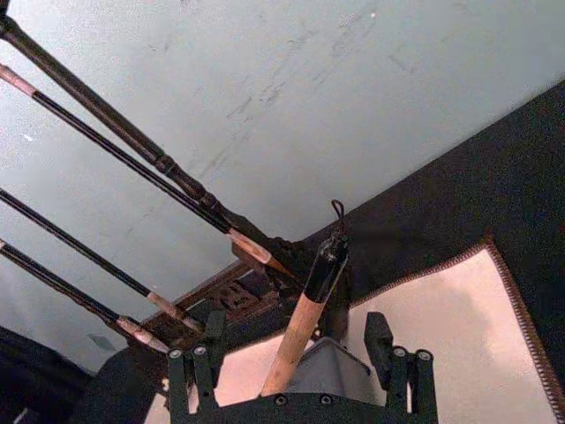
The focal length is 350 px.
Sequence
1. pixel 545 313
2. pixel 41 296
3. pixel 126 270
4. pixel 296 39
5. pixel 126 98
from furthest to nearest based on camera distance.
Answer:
pixel 41 296 > pixel 126 270 > pixel 126 98 > pixel 296 39 > pixel 545 313

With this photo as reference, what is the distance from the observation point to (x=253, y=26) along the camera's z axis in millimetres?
325

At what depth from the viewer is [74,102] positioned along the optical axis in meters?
0.417

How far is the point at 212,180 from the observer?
45.3 cm

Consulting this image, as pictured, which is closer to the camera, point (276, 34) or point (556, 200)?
point (556, 200)

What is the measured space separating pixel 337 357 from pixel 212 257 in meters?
0.353

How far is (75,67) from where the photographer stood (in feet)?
1.267

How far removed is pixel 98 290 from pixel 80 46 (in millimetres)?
478

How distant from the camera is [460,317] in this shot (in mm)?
229

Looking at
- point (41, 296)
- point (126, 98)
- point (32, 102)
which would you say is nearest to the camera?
point (126, 98)

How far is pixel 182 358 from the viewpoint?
0.447 feet

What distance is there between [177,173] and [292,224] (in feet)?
0.811

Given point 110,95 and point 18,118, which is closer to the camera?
point 110,95

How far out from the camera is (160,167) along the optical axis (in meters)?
0.243

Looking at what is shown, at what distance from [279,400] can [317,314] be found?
0.081 meters

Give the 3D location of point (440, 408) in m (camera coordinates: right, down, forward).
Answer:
(0.095, 0.117, 0.204)

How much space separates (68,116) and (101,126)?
0.757ft

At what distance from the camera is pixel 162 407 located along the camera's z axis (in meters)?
0.465

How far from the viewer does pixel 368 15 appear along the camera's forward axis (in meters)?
0.302

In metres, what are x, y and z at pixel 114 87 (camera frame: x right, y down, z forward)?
(-0.189, -0.142, 0.393)

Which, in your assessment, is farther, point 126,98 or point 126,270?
point 126,270

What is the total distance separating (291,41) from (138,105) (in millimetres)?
195

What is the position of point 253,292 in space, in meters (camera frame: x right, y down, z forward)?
(-0.025, 0.074, 0.320)
